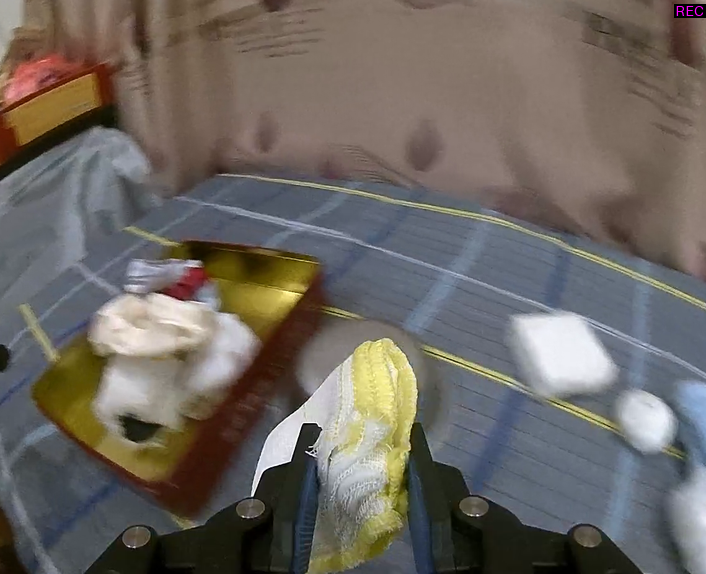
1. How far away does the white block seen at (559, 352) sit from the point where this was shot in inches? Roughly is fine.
10
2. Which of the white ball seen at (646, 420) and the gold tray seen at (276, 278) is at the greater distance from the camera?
gold tray
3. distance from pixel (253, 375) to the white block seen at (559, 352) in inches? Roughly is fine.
9
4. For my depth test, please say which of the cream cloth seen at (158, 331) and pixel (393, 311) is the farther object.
pixel (393, 311)
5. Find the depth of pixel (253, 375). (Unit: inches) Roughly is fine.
10
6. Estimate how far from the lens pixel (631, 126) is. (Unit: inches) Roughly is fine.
13
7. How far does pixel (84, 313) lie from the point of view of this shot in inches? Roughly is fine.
15
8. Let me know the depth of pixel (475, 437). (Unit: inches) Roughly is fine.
9
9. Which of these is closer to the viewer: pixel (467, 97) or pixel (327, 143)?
pixel (467, 97)
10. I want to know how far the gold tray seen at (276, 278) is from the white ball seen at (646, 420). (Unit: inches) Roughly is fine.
14
